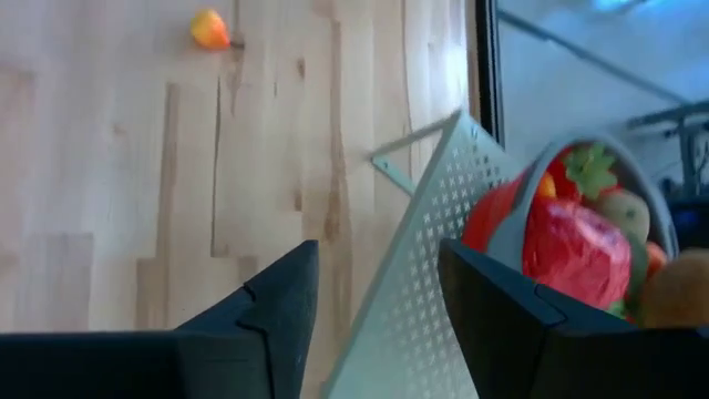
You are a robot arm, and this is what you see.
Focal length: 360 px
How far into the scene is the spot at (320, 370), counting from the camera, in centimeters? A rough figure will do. Approx. 36 centimeters
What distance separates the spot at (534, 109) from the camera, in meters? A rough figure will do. Approx. 2.02 meters
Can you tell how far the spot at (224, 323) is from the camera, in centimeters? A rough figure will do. Approx. 6 centimeters
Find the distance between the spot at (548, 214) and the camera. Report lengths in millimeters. Approx. 208 millimeters
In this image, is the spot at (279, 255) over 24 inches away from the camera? No
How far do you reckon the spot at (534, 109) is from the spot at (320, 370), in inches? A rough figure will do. Approx. 82 inches
